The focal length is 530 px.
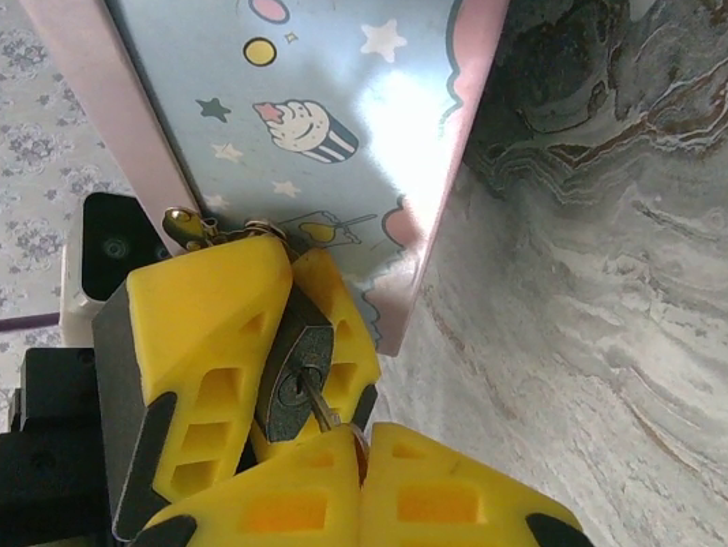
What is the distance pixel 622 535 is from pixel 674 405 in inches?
2.02

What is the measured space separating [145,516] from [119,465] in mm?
12

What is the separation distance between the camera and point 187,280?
0.377 feet

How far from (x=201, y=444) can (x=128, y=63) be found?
77 millimetres

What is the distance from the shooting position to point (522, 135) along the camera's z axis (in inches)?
7.37

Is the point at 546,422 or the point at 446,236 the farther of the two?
the point at 446,236

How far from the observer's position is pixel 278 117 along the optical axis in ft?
0.311

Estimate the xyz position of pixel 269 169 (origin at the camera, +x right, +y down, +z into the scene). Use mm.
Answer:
(-19, -21, 107)

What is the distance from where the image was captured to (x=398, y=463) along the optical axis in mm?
78

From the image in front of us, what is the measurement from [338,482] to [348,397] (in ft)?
0.205

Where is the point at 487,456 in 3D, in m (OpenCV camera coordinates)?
(0.058, 0.086, 0.255)

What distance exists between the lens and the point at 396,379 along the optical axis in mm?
431

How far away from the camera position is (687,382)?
0.415 feet

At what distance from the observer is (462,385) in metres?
0.277

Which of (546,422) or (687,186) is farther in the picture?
(546,422)

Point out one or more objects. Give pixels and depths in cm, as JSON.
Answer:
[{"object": "key", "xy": [323, 407], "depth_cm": 12.0}, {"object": "light-blue cartoon tin", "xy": [312, 64], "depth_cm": 8.4}, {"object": "padlock", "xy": [297, 371], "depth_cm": 12.0}]

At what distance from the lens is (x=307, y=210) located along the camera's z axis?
0.117 metres

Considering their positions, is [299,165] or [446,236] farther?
[446,236]
